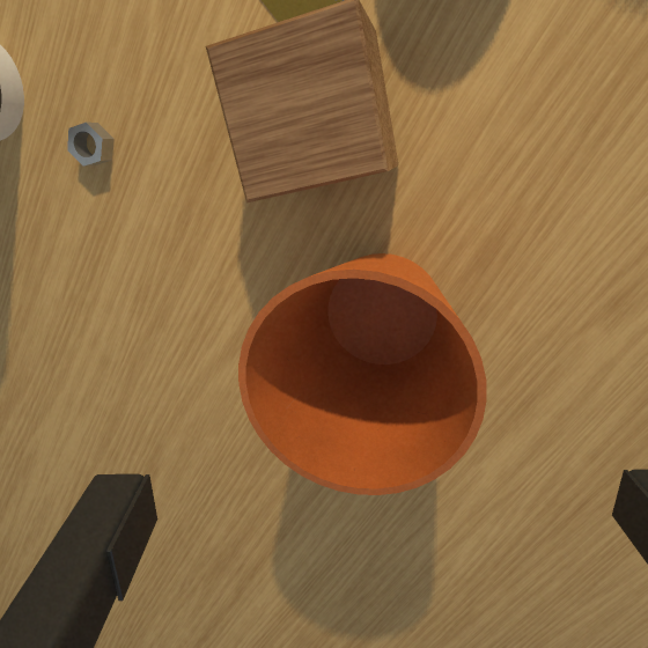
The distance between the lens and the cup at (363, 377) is 25.6 centimeters.
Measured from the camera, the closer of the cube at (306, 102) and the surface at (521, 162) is the cube at (306, 102).
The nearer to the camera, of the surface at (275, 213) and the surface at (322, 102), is the surface at (322, 102).
